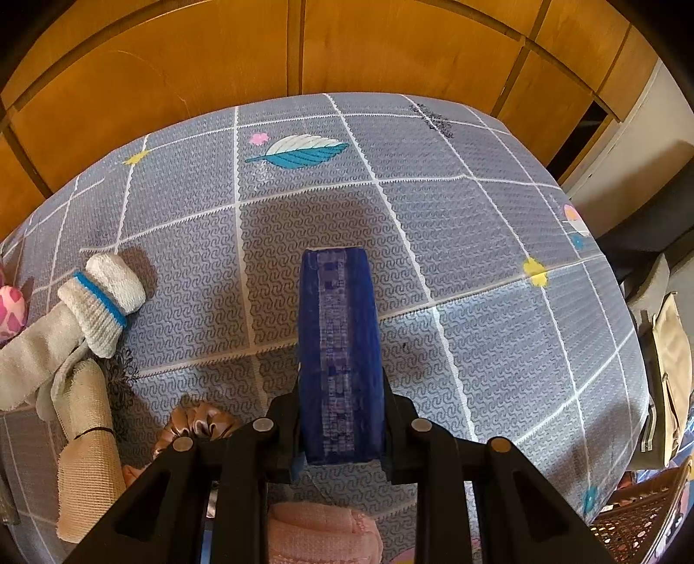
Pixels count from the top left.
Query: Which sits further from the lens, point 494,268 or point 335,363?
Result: point 494,268
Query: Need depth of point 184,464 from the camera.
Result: I'd estimate 55 mm.
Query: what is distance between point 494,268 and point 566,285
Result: They're about 90 mm apart.
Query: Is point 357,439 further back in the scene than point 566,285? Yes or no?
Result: no
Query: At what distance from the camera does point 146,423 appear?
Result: 107 mm.
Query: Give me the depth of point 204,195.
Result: Close to 166 mm.
